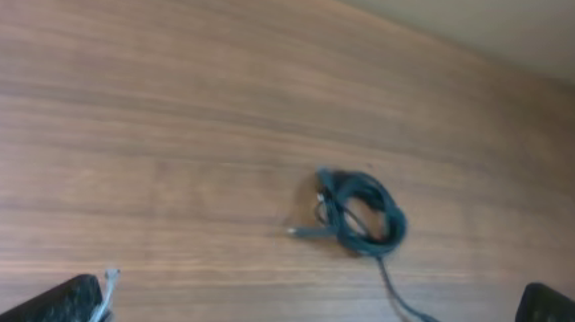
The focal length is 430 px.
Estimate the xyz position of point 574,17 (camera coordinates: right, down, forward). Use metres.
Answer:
(0.464, -0.232, 0.656)

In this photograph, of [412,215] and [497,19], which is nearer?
[412,215]

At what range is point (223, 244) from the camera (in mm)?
365

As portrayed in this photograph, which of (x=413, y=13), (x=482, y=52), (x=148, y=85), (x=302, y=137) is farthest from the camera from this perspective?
(x=482, y=52)

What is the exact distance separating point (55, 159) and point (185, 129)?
106 mm

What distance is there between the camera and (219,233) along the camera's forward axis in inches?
14.45

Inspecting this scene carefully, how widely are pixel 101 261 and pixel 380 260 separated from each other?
254 mm

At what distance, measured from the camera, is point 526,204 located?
1.921 feet

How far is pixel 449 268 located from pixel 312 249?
0.173 m

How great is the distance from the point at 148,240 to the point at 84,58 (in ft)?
0.552

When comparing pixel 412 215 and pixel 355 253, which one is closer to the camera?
pixel 355 253

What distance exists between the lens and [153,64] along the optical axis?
40.8 centimetres

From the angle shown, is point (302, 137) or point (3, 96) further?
point (302, 137)

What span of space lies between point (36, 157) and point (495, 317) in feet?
1.562

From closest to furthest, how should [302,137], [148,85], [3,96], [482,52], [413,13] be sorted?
1. [3,96]
2. [148,85]
3. [302,137]
4. [413,13]
5. [482,52]

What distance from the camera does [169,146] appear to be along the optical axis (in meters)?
0.380

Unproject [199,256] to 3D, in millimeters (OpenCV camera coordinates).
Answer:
(-69, 76, 352)

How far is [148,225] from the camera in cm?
34.4

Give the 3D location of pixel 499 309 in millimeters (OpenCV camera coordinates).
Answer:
(242, 169, 477)

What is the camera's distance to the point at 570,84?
82.3 cm

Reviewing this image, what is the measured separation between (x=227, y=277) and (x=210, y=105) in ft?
0.533

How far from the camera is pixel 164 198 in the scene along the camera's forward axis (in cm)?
35.9

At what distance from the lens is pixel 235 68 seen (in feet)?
1.480
